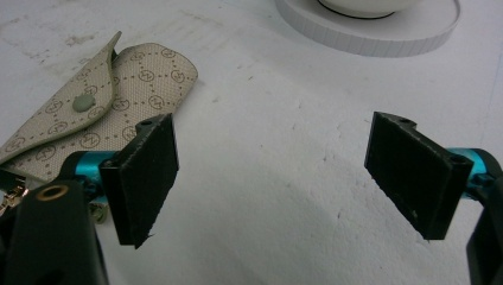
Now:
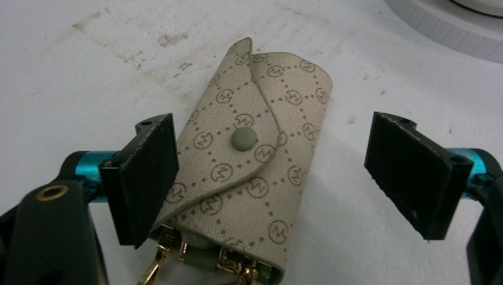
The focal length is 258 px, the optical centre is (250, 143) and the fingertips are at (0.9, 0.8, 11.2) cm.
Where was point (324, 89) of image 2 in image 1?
[182, 71]
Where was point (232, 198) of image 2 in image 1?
[65, 148]
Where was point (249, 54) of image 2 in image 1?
[114, 43]
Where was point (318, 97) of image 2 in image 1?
[173, 77]
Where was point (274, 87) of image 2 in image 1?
[131, 68]
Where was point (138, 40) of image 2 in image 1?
[47, 41]
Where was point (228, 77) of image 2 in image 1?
[93, 61]
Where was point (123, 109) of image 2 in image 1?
[18, 95]
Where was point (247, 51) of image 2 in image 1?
[113, 41]
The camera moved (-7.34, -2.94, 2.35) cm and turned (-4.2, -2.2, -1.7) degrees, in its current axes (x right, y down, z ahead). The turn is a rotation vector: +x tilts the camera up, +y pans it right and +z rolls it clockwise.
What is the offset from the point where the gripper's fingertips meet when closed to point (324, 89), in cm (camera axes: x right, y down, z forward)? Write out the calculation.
Match in image 1: (182, 71)
Lens distortion: small
Corrected for the turn = (182, 71) rotated by (4.2, 2.2, 1.7) degrees = (193, 49)
Parallax in x = 193 - 324 = -131 px
Pixels from centre = 193 - 250 = -57 px
Depth = (focal length × move right - pixels from centre × move ahead) / parallax = (258 × (-7.34) - (-57) × 2.35) / (-131) = (-1893.72 - (-133.95)) / (-131) = -1759.77 / (-131) = 13.4 cm
Right of the camera = (x - centre x) × depth / focal length = (324 - 250) × 13.4 / 258 = 3.8 cm
Down from the camera = (y - centre y) × depth / focal length = (89 - 143) × 13.4 / 258 = -2.8 cm
From the fingertips = (right, down, depth) - fingertips = (3.8, -2.8, 13.4) - (0.9, 0.8, 11.2) = (2.9, -3.6, 2.2) cm
Would the fingertips close on that exact spot? no
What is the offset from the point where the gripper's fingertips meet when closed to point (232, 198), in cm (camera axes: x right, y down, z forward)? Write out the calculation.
Match in image 1: (65, 148)
Lens distortion: small
Corrected for the turn = (65, 148) rotated by (4.2, 2.2, 1.7) degrees = (79, 124)
Parallax in x = 79 - 232 = -153 px
Pixels from centre = 79 - 250 = -171 px
Depth = (focal length × move right - pixels from centre × move ahead) / parallax = (258 × (-7.34) - (-171) × 2.35) / (-153) = (-1893.72 - (-401.85)) / (-153) = -1491.87 / (-153) = 9.8 cm
Right of the camera = (x - centre x) × depth / focal length = (232 - 250) × 9.8 / 258 = -0.7 cm
Down from the camera = (y - centre y) × depth / focal length = (198 - 143) × 9.8 / 258 = 2.1 cm
From the fingertips = (right, down, depth) - fingertips = (-0.7, 2.1, 9.8) - (0.9, 0.8, 11.2) = (-1.6, 1.3, -1.4) cm
Would the fingertips close on that exact spot? yes
